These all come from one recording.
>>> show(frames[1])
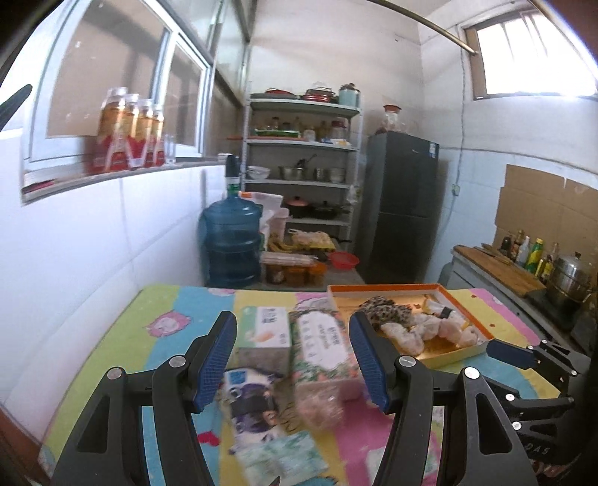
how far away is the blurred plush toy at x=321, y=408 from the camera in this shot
That's 7.8 in.
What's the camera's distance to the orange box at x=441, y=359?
Its depth is about 11.0 in.
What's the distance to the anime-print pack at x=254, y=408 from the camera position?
I'd estimate 8.2 in.
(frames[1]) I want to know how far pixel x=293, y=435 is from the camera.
Roughly 7.0 in.
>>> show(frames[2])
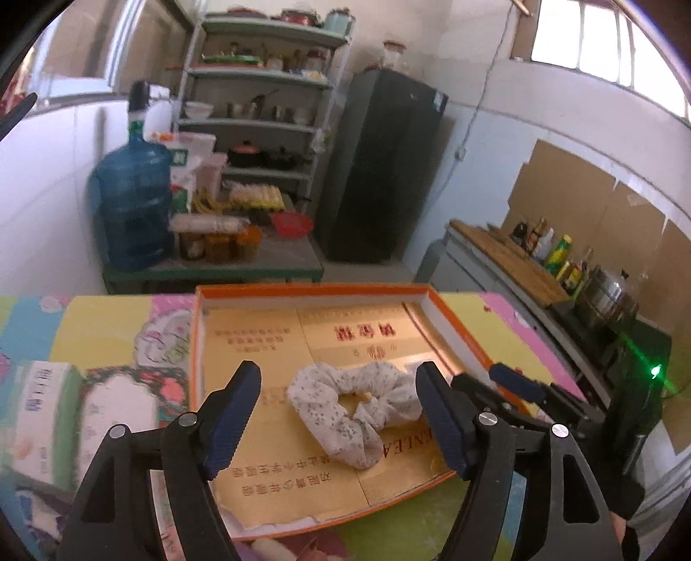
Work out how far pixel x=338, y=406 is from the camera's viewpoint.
Its depth is about 7.3 in.
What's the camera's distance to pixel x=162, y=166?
It's 23.2 in away.
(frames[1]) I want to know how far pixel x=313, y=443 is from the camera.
6.7 in.
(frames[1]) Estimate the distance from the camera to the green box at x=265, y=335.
Somewhere near 10.9 in.
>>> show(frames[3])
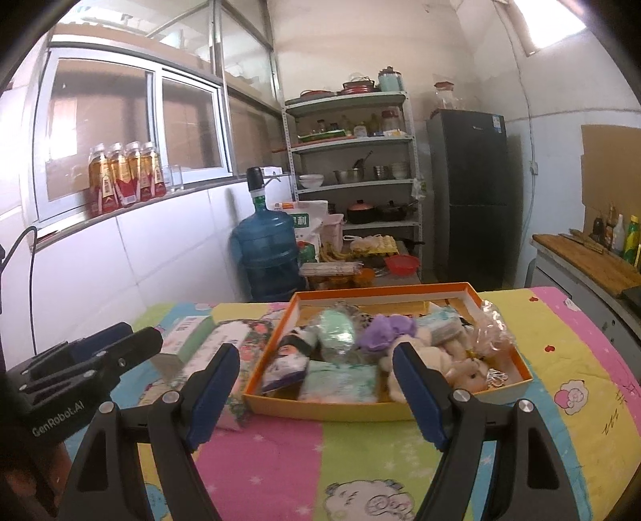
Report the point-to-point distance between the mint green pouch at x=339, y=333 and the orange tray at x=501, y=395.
Just about 7.4 in.
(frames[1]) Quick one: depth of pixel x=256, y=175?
It's roughly 75.2 in from the lens.
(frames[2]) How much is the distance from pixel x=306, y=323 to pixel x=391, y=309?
My estimate is 4.7 in.
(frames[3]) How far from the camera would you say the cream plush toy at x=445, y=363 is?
About 7.3 in.
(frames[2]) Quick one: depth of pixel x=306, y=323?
Approximately 11.3 in.
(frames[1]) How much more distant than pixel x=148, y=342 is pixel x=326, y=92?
Around 53.0 in deeper.
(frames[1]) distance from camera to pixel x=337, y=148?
It's about 74.5 in away.
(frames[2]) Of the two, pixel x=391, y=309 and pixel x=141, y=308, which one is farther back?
Pixel x=391, y=309 sits farther back.
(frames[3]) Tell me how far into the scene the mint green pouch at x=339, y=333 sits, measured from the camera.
That's 10.2 in.
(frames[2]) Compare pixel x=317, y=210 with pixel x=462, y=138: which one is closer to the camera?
Pixel x=462, y=138.
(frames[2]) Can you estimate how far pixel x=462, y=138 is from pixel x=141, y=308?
Best guess: 81.8 in.
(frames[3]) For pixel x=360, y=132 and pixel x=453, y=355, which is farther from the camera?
pixel x=360, y=132
